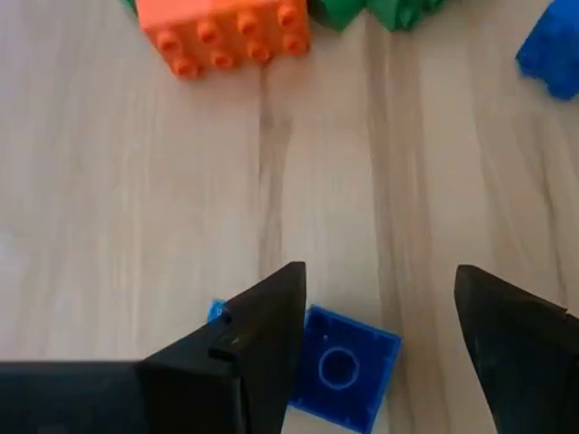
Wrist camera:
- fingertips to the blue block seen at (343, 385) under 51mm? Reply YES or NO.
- YES.
